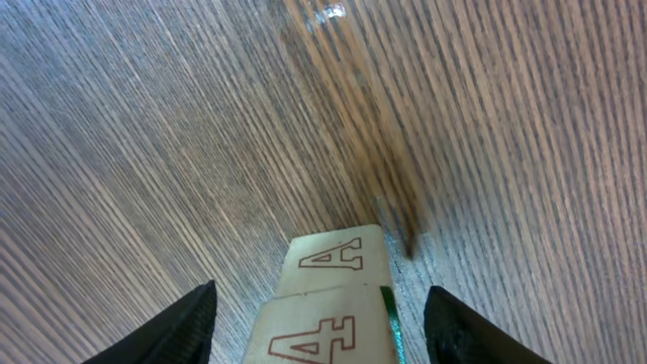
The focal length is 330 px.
If I want the fingers aimed exactly at the top block at <336, 258>, how do I shift them without going forward in cm?
right 0.5 centimeters / up 1.4 centimeters
